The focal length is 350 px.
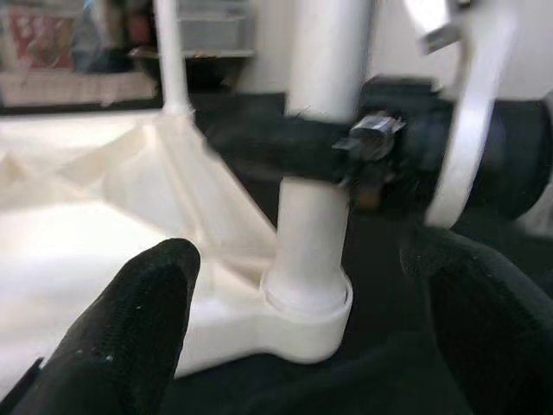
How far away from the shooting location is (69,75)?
124.4 centimetres

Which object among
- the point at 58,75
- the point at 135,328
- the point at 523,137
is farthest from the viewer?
the point at 58,75

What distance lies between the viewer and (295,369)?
0.22 meters

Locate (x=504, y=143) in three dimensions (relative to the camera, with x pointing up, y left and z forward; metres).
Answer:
(0.023, -0.081, 0.128)

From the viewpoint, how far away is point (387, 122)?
14.1 centimetres

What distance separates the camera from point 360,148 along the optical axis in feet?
0.47

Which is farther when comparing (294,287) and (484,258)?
(294,287)

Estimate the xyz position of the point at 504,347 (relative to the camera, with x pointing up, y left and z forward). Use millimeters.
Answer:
(-25, -40, 63)

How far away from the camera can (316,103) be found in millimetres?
169

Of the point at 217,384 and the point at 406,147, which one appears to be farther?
the point at 217,384

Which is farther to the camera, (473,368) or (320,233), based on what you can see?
(320,233)

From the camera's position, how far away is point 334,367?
223 millimetres

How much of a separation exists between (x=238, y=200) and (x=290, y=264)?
13.7 centimetres

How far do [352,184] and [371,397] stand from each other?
0.14 metres

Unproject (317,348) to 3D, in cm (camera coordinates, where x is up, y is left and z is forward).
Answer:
(-9.1, -2.3, 22.7)

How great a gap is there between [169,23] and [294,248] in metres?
0.48

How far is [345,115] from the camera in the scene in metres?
0.17

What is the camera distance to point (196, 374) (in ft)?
0.70

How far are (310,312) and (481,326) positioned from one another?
0.528 feet

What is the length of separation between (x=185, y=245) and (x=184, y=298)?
0.01 meters

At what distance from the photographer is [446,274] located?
0.254 feet

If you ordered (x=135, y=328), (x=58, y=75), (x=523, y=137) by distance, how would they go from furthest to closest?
(x=58, y=75)
(x=523, y=137)
(x=135, y=328)

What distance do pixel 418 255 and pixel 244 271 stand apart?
169mm
